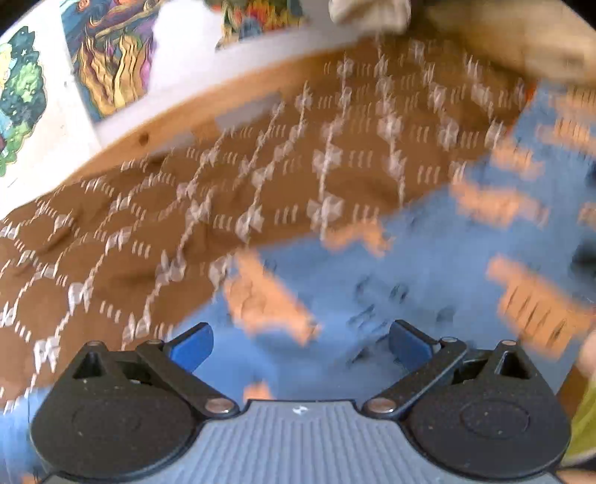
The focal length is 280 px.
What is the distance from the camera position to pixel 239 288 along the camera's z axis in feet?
0.611

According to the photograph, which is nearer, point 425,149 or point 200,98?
point 425,149

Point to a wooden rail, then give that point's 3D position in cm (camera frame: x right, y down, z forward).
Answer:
(194, 111), at (-19.1, -25.9, 41.4)

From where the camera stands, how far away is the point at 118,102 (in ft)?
1.262

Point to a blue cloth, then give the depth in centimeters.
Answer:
(372, 298), 17.4 centimeters

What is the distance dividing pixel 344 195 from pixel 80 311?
0.890 ft

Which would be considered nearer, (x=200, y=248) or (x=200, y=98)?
(x=200, y=248)

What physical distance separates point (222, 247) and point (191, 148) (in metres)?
0.252

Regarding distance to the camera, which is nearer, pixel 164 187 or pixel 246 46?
pixel 164 187

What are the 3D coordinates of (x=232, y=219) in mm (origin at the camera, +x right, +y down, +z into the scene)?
(-71, -38, 276)

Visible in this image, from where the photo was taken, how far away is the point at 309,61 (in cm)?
45.8

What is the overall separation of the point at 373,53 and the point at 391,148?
262 mm

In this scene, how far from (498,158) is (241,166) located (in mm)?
333

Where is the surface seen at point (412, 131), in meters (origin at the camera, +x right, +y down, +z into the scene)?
(0.131, -0.148, 0.281)

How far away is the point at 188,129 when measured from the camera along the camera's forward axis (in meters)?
0.423

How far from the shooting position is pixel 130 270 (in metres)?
0.227

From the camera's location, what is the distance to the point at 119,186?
320 mm

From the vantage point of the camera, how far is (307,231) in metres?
0.231

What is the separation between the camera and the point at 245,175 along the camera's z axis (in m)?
0.345
